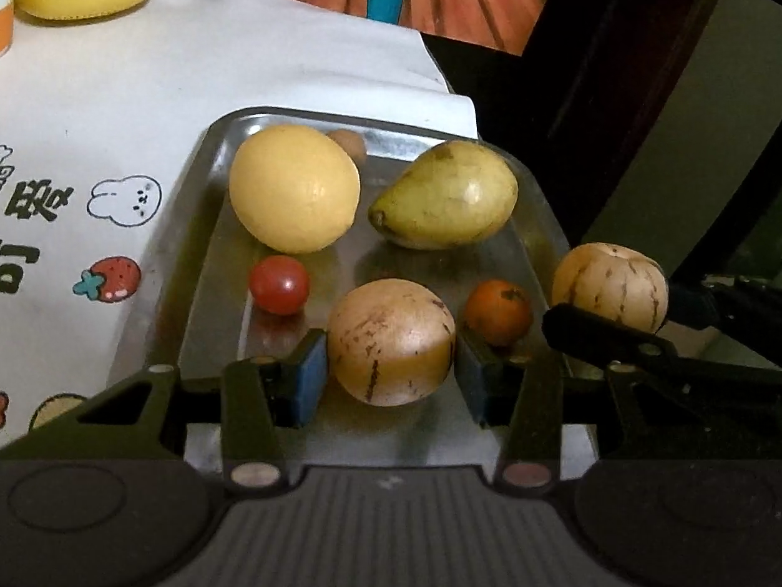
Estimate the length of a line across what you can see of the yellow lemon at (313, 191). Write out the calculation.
Physical size ≈ 5.8 cm
Edges: (228, 181), (360, 197)
Apparent size = √((360 − 228)² + (197 − 181)²) = 133 px
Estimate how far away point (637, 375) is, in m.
0.092
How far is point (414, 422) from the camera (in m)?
0.164
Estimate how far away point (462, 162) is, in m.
0.212
